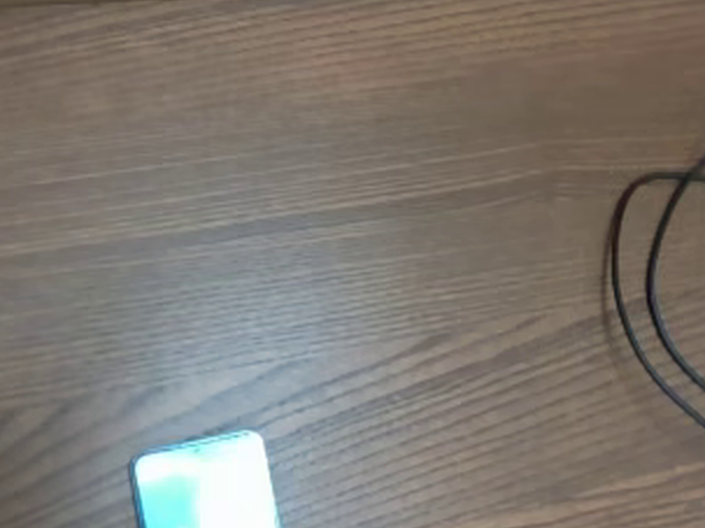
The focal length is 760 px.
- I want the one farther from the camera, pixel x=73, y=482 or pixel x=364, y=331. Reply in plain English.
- Comparing how far pixel x=73, y=482 and pixel x=364, y=331 are from the camera, the farther is pixel x=364, y=331.
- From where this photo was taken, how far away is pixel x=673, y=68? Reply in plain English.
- The distance from the camera to pixel x=673, y=68 is 63.0 cm.
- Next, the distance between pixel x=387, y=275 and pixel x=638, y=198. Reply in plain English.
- As the crow flies, pixel x=387, y=275 to pixel x=638, y=198 is 21.3 cm.
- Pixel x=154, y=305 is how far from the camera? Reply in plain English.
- The z-distance from the camera to pixel x=154, y=305 is 45.1 cm.
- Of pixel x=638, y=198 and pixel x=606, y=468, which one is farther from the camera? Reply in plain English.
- Of the pair pixel x=606, y=468 and pixel x=638, y=198, the one farther out is pixel x=638, y=198.
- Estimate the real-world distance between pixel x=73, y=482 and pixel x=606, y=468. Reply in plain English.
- The direct distance between pixel x=73, y=482 and pixel x=606, y=468 works out to 33.9 cm.
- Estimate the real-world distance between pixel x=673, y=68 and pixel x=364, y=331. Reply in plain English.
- The real-world distance between pixel x=673, y=68 and pixel x=364, y=331 is approximately 35.0 cm.
